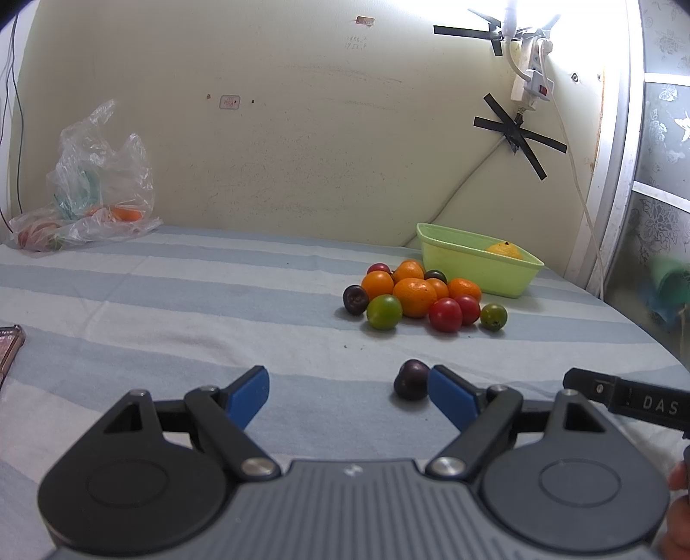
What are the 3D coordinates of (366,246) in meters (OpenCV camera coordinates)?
(0.023, -0.083, 0.513)

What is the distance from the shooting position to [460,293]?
0.311 m

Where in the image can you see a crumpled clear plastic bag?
[86,194]

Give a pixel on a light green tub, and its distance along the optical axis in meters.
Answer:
(475, 263), 0.358 meters

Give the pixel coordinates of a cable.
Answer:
(576, 182)

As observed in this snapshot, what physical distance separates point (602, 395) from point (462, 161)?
470 millimetres

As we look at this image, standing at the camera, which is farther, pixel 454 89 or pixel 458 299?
pixel 454 89

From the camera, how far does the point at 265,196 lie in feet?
1.606

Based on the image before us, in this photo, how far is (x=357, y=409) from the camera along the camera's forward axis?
0.584 ft

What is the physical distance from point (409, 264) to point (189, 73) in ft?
1.511

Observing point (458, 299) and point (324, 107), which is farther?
point (324, 107)

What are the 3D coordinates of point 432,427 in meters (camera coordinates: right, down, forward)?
(0.046, 0.076, 0.172)

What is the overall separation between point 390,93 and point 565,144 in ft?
1.252

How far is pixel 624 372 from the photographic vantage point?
24.0 cm

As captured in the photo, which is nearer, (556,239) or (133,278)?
(133,278)

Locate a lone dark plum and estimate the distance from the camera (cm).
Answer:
[411,379], 18.6 cm

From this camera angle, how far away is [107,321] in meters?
0.203

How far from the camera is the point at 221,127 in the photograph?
42.7cm

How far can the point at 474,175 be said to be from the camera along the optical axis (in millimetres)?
515

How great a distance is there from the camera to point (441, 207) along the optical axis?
534mm

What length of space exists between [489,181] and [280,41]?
434 millimetres
